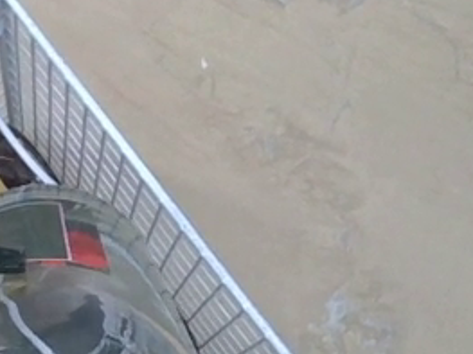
Looking at this photo, what's the depth of the point at (423, 228)? No need to be exact. Answer: 503 millimetres.
What is the depth value of the point at (472, 265)? No need to be exact. Answer: 501 millimetres.
How do the point at (71, 289) and the point at (274, 293) compare, which is closer to the camera? Answer: The point at (71, 289).
Give me the range from the camera to the point at (90, 37). No need to be exact. Answer: 501 millimetres.
